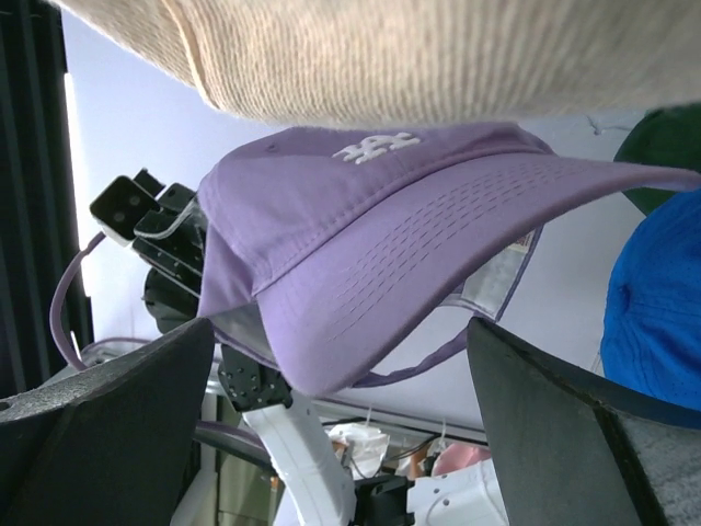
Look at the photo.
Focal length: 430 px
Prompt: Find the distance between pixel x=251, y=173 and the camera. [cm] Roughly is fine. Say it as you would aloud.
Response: Twenty-two centimetres.

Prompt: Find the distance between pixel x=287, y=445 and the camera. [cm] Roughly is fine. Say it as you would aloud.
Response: Forty-three centimetres.

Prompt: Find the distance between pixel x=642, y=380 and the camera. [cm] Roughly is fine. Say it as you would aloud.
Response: Twenty-one centimetres.

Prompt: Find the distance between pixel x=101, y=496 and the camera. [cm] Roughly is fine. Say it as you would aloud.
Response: Eight centimetres.

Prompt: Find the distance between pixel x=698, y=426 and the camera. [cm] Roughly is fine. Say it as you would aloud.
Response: Six centimetres.

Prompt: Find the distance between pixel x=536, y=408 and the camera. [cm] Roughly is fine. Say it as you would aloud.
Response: Ten centimetres.

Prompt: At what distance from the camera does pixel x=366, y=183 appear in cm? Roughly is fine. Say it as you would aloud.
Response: Twenty centimetres.

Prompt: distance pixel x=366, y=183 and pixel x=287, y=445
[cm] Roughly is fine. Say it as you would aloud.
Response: Thirty-three centimetres.

